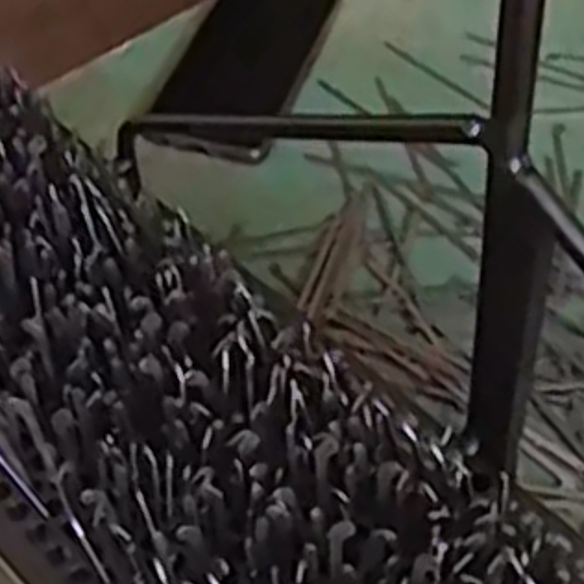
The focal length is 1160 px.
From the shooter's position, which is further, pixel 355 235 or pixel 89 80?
pixel 89 80

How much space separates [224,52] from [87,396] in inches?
14.79

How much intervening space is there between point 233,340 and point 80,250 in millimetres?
72

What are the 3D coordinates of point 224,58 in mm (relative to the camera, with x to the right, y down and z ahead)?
(-41, -141, 712)

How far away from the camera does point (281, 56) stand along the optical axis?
0.718m

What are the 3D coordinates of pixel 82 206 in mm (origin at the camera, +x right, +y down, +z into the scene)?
(-80, -32, 443)

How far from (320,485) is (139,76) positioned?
0.409m

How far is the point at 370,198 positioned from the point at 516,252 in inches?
12.46

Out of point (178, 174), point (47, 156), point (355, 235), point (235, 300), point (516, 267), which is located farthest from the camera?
point (178, 174)

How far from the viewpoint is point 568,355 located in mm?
557

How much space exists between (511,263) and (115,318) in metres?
0.148

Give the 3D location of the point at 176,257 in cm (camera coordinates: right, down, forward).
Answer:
(-4.2, -1.2, 42.4)

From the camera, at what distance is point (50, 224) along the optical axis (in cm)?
43.9

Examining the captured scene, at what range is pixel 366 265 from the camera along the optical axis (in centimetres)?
60.5

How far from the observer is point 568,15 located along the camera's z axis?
744 millimetres

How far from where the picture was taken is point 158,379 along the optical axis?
1.289 feet

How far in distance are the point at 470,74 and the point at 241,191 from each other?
0.166m

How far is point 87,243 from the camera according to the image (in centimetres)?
42.9

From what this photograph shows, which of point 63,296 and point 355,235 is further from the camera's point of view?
point 355,235

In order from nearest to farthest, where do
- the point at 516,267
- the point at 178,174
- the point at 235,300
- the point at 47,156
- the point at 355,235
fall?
the point at 516,267 < the point at 235,300 < the point at 47,156 < the point at 355,235 < the point at 178,174

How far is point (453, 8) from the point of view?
0.759 m

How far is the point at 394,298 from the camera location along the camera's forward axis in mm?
588

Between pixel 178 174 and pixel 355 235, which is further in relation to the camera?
pixel 178 174
